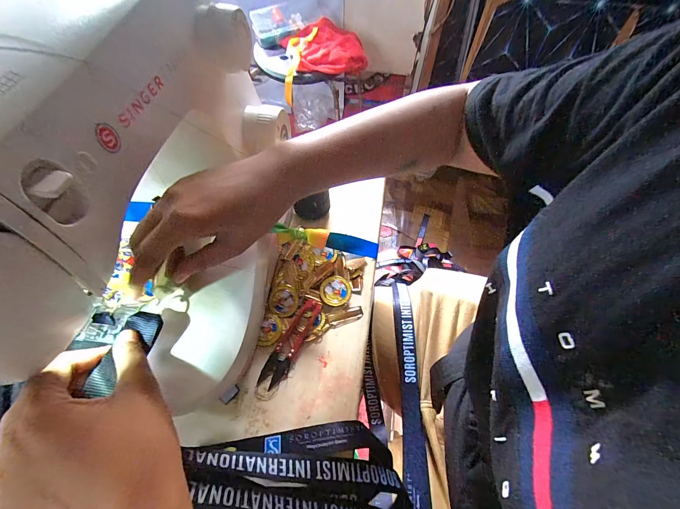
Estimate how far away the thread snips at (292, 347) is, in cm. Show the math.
Edge pixels: (315, 298), (260, 397)
Real size: about 12.6 cm
Size in the image = sqrt((315 - 260)^2 + (397 - 298)^2) = 113 px
Focal length: about 300 px
Depth = focal length * real size / size in the image = 300 * 12.6 / 113 = 33.5 cm
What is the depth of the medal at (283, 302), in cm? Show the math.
Edge pixels: (283, 284), (283, 317)
Real size: about 4.0 cm
Size in the image = 317 - 284 = 33 px
Depth = focal length * real size / size in the image = 300 * 4.0 / 33 = 36.4 cm
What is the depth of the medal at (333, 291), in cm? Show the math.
Edge pixels: (319, 290), (352, 290)
Real size: about 4.0 cm
Size in the image = 352 - 319 = 33 px
Depth = focal length * real size / size in the image = 300 * 4.0 / 33 = 36.4 cm
